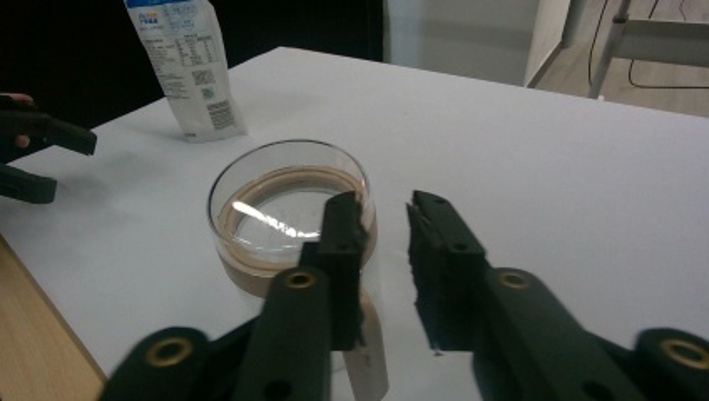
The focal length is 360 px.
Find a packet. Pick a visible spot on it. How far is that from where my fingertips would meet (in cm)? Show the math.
Where the fingertips would meet: pixel (382, 221), depth ~ 11.2 cm
Packet: pixel (176, 24), depth ~ 35.2 cm
Forward = object depth - fingertip depth = 35.2 - 11.2 = 24.0 cm
Right of the fingertips ~ -18.2 cm
Down from the fingertips ~ -17.8 cm
Total distance = sqrt(forward**2 + right**2 + down**2) = sqrt(24.0**2 + (-18.2)**2 + (-17.8)**2) = 35.0 cm
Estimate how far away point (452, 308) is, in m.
0.08
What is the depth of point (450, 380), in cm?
20.1
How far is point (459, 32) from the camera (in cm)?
164.9
